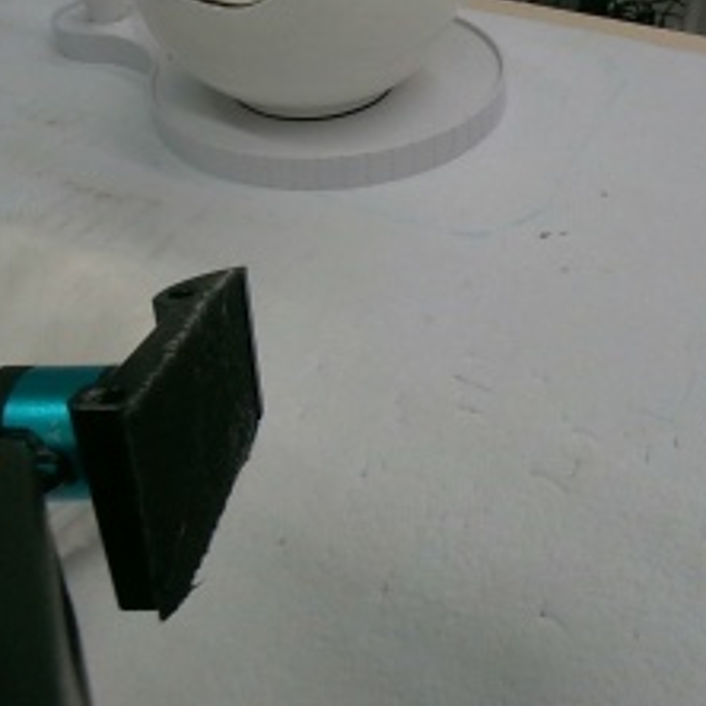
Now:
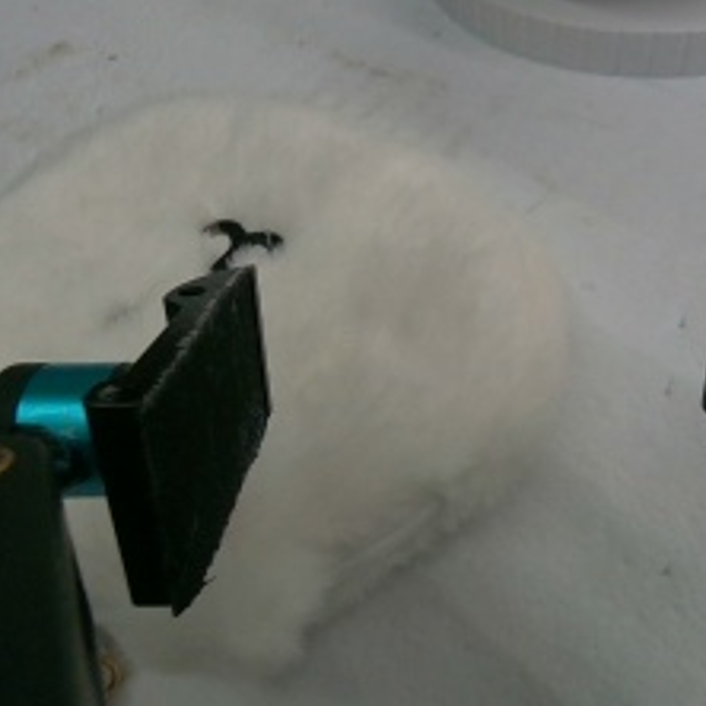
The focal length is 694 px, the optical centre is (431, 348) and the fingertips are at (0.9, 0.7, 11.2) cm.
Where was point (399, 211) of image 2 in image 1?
[77, 296]
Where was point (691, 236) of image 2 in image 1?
[334, 304]
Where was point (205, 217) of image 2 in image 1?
out of view
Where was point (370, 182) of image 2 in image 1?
[55, 276]
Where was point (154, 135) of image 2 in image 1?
out of view
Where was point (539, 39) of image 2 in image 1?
[237, 165]
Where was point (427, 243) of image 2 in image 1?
[96, 317]
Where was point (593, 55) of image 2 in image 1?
[277, 176]
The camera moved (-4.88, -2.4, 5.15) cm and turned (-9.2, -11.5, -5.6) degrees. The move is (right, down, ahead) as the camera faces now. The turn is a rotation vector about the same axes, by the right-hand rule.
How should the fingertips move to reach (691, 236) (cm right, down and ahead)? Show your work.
Same point in image 1: (334, 304)
Lens distortion: small
Without the rotation = (334, 304) rotated by (9.2, 11.5, 5.6) degrees = (484, 188)
Shift in x = 484 - 691 = -207 px
Pixels from centre = 484 - 431 = 53 px
Depth = (focal length · move right - pixels from centre · move ahead) / shift = (694 · (-4.88) - 53 · 5.15) / (-207) = (-3386.72 - 272.95) / (-207) = -3659.67 / (-207) = 17.7 cm
Right of the camera = (x - centre x) · depth / focal length = (691 - 431) · 17.7 / 694 = 6.6 cm
Down from the camera = (y - centre y) · depth / focal length = (236 - 348) · 17.7 / 694 = -2.9 cm
Offset = (right, down, depth) - fingertips = (6.6, -2.9, 17.7) - (0.9, 0.7, 11.2) = (5.7, -3.6, 6.5) cm
Would closing now pinch that exact spot? no
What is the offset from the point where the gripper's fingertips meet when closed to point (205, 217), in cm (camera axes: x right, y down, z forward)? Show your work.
Same point in image 1: out of view, so can't triangulate
Depth ≈ 19.2 cm
Right of the camera = (x - centre x) · depth / focal length = (205 - 431) · 19.2 / 694 = -6.3 cm
Down from the camera = (y - centre y) · depth / focal length = (217 - 348) · 19.2 / 694 = -3.6 cm
Offset = (right, down, depth) - fingertips = (-6.3, -3.6, 19.2) - (0.9, 0.7, 11.2) = (-7.2, -4.3, 8.0) cm
Would closing now pinch that exact spot? no
